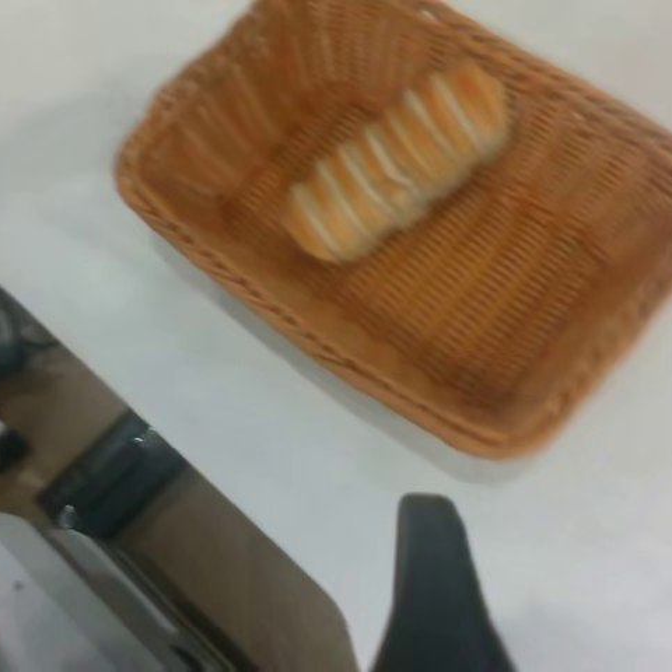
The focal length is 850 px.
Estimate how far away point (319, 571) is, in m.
0.492
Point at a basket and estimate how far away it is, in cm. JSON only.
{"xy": [615, 279], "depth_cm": 48.5}
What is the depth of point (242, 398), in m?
0.528
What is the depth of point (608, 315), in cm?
42.8
